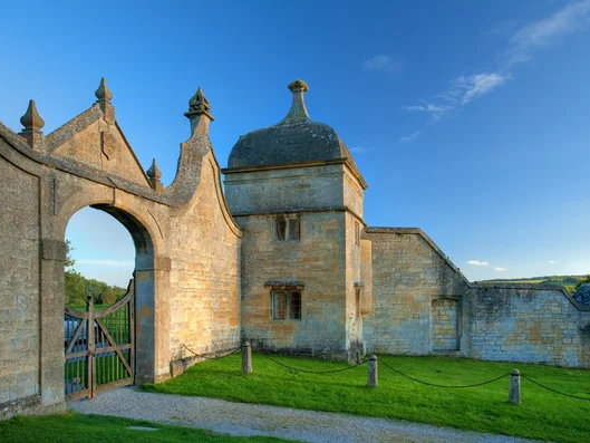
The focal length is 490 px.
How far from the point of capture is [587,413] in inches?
405

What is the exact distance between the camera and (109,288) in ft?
131

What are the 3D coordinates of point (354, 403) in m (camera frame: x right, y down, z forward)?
(1.22, 3.77, 10.23)

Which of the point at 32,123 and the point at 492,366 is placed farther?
the point at 492,366

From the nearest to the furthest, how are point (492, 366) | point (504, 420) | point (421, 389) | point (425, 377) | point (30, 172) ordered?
point (30, 172)
point (504, 420)
point (421, 389)
point (425, 377)
point (492, 366)

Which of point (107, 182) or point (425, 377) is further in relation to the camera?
point (425, 377)

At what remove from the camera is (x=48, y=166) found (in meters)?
8.32

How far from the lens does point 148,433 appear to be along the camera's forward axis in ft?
24.6

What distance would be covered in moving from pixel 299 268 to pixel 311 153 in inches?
148

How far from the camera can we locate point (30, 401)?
7.73 m

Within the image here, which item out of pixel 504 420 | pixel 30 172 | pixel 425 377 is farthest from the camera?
pixel 425 377

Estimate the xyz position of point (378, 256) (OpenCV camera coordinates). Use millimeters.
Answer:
(3173, 1312, 18752)

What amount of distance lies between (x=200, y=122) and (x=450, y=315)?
11391 millimetres

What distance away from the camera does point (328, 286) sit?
15.4 metres

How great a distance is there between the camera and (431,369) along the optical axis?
15583mm

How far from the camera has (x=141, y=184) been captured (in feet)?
36.3

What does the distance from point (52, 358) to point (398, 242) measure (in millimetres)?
13278

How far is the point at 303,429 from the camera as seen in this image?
8674 millimetres

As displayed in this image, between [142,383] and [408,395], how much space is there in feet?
19.2

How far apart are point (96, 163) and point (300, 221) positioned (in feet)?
24.5

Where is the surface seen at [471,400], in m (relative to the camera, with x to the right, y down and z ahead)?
(3.78, 3.83, 10.62)

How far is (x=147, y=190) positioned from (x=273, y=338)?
688 cm

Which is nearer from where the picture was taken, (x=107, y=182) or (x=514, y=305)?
(x=107, y=182)
